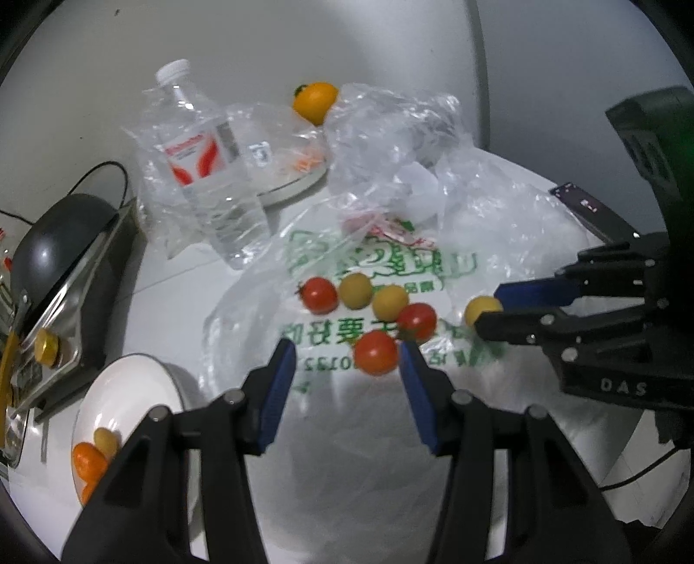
**Guess how far pixel column 330, row 139 is from the lens. In inches, please.**
~8.7 inches

**Checking: how far is pixel column 252, row 128 from my camera right now? In inches, please.**
~11.7 inches

**What distance is pixel column 444, row 226 from the camera at? In inches, please.**
~8.6 inches

**distance camera pixel column 298, row 176
In inches, please.**
~13.0 inches

**Along the viewing direction, how far away is pixel column 364, row 290? In inches, please.**
~7.8 inches

**camera to pixel column 363, row 470 distance pls
In inches, please.**
~4.8 inches

**Pixel column 298, row 176 is how far from pixel column 363, row 470? In inches, please.**
~13.0 inches

